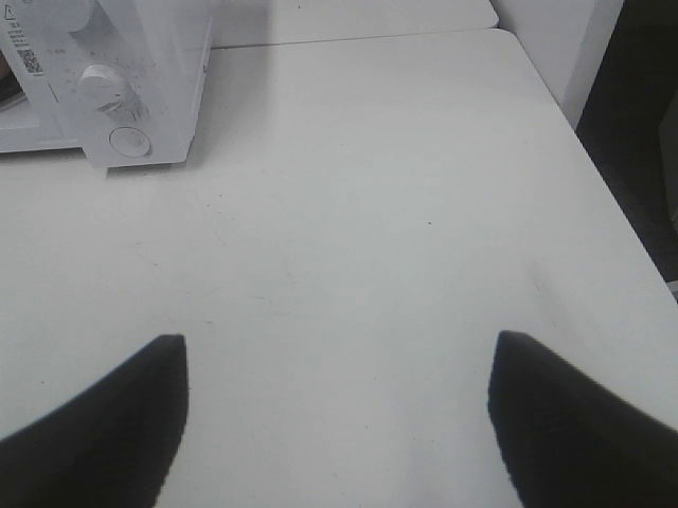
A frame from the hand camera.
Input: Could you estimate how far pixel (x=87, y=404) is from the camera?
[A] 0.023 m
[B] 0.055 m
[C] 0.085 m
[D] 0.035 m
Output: [C]
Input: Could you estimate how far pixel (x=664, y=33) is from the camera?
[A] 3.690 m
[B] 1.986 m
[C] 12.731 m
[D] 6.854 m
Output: [B]
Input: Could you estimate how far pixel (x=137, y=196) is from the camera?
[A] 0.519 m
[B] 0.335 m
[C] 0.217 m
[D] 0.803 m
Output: [A]
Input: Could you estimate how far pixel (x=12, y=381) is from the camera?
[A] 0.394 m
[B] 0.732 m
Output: [A]
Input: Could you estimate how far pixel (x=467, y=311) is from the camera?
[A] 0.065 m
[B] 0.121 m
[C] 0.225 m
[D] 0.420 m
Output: [D]
